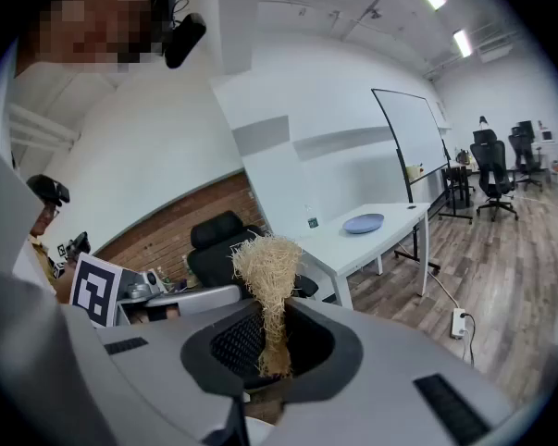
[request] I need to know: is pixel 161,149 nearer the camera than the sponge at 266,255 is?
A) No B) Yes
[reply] A)
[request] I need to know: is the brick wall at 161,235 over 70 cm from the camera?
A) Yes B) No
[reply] A)
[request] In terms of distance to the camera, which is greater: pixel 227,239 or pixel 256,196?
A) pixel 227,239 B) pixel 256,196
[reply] B)
